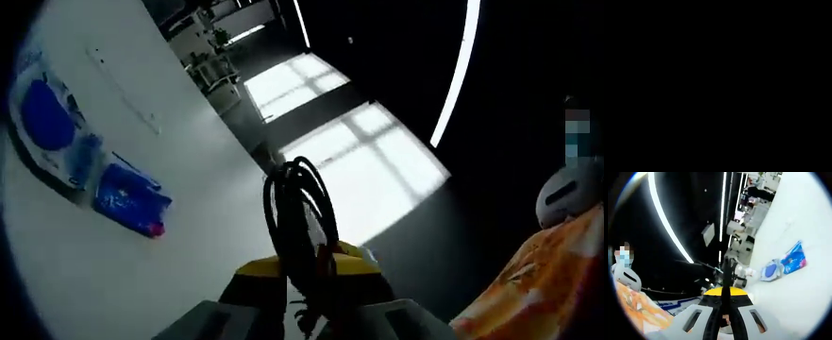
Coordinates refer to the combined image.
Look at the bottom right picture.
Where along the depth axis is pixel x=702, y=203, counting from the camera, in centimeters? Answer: About 241.6 centimeters.
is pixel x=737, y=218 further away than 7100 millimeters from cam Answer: No.
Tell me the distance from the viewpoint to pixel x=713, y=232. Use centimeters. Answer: About 369.7 centimeters.
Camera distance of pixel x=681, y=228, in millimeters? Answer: About 2110 millimeters.
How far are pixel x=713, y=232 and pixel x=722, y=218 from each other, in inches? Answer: About 46.0 inches.
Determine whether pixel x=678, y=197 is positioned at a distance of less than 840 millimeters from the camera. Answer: No.
